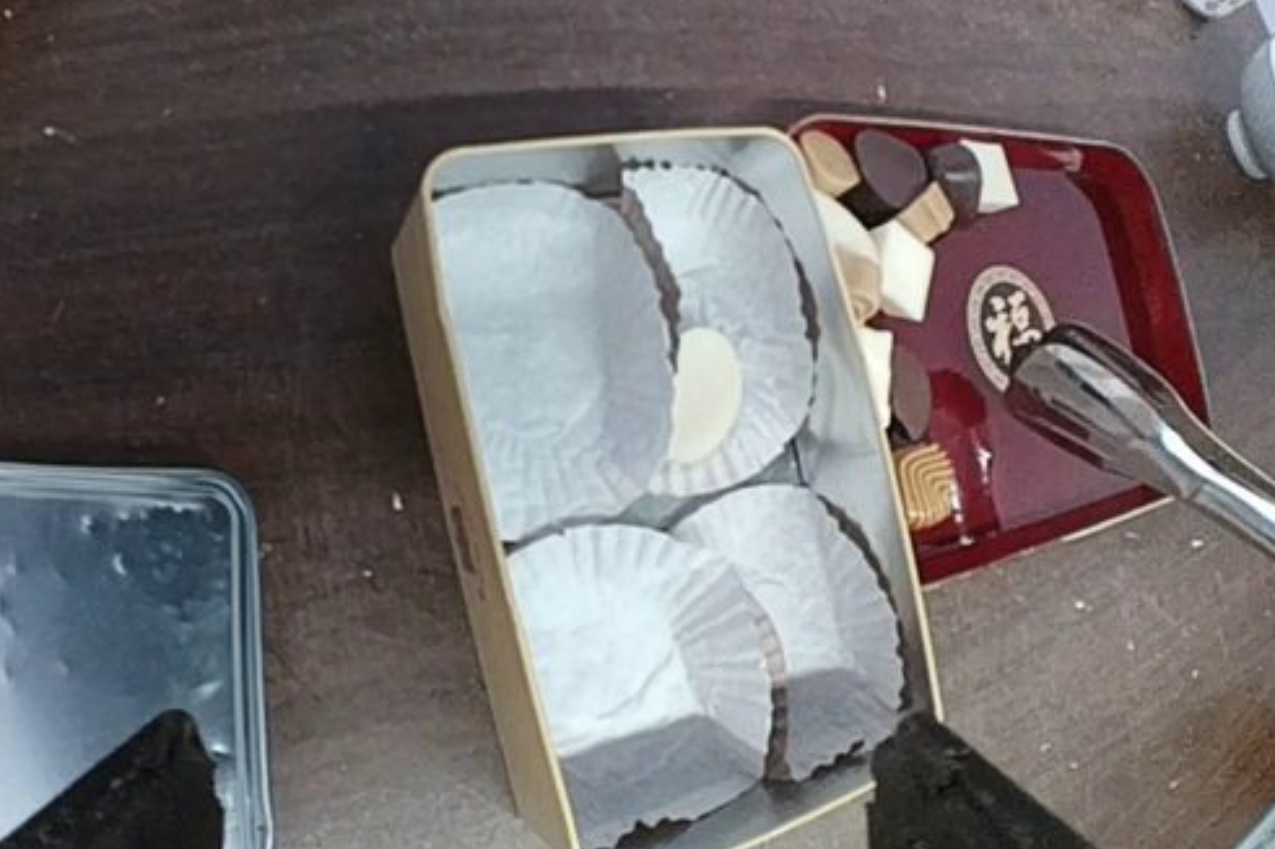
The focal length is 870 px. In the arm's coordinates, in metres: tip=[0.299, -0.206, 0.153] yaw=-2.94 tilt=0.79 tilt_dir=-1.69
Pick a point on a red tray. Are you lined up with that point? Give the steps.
Red tray: pixel (1089, 247)
Going straight down, the gripper lands at: (389, 670)
Gap right in the picture: about 0.308 m
Gap up in the picture: about 0.165 m
Picture right, in the arm's axes = (cos(yaw), sin(yaw)) = (cos(-2.94), sin(-2.94)) = (-0.980, -0.200)
Picture up, in the arm's axes = (-sin(yaw), cos(yaw)) = (0.200, -0.980)
Move = gap right * picture right + gap up * picture up = 0.308 * (-0.980, -0.200) + 0.165 * (0.200, -0.980) = (-0.269, -0.223) m
Target = tip + move = (0.299, -0.206) + (-0.269, -0.223) = (0.030, -0.429) m
Distance to move = sqrt((-0.269)^2 + (-0.223)^2) = 0.349 m
Lined up (within 0.02 m)? 0.349 >= 0.02, so no
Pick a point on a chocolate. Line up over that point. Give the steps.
Chocolate: pixel (891, 170)
Going straight down, the gripper lands at: (389, 670)
Gap right in the picture: about 0.169 m
Gap up in the picture: about 0.167 m
Picture right, in the arm's axes = (cos(yaw), sin(yaw)) = (cos(-2.94), sin(-2.94)) = (-0.980, -0.200)
Picture up, in the arm's axes = (-sin(yaw), cos(yaw)) = (0.200, -0.980)
Move = gap right * picture right + gap up * picture up = 0.169 * (-0.980, -0.200) + 0.167 * (0.200, -0.980) = (-0.132, -0.197) m
Target = tip + move = (0.299, -0.206) + (-0.132, -0.197) = (0.167, -0.403) m
Distance to move = sqrt((-0.132)^2 + (-0.197)^2) = 0.237 m
Lined up to begin with (within 0.02 m)? 0.237 >= 0.02, so no
